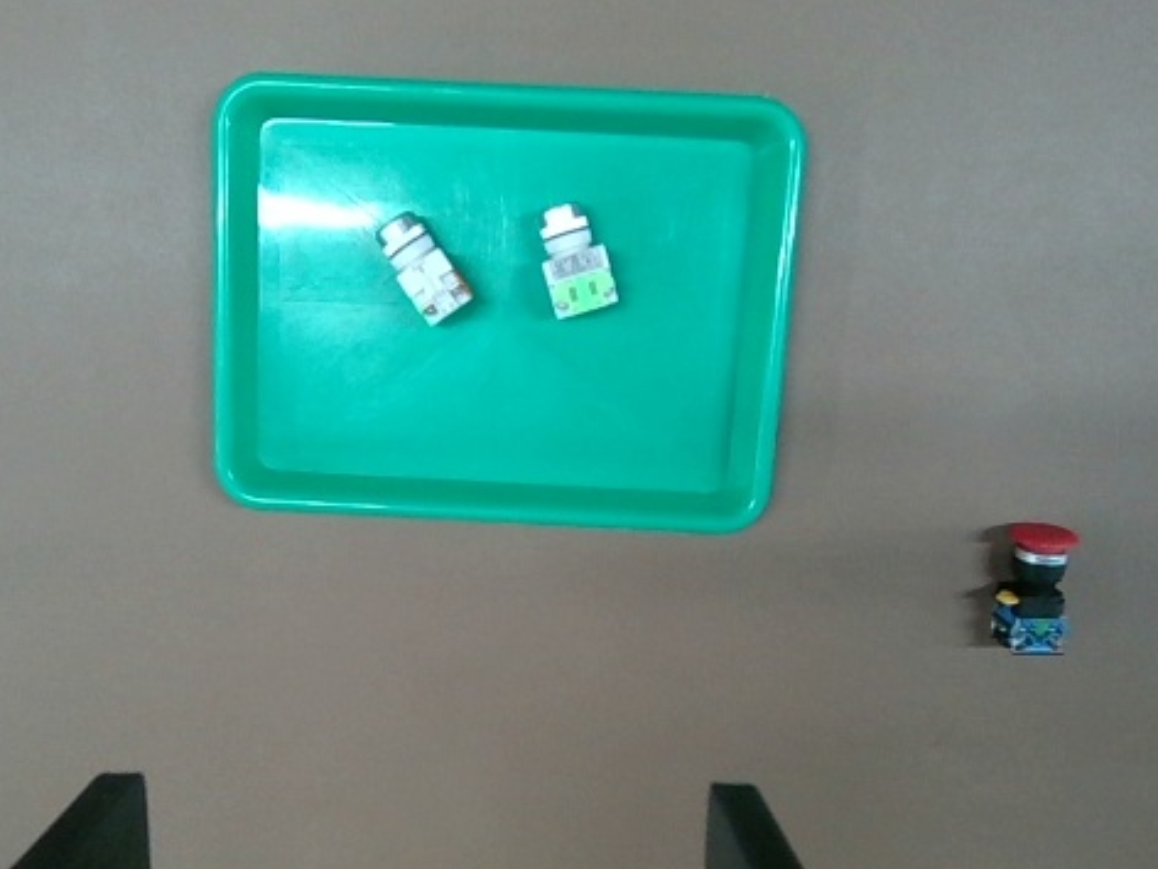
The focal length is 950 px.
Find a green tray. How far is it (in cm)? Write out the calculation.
Location: (506, 482)
Edge pixels: (213, 290), (789, 318)
Size in pixels = √((789 − 213)² + (318 − 290)²) = 577 px
Actual size ≈ 34.0 cm
Depth = focal length × actual size / size in pixels = 950 × 34.0 / 577 = 56.0 cm
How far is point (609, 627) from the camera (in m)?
0.62
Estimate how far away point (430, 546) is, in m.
0.61
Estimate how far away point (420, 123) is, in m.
0.56
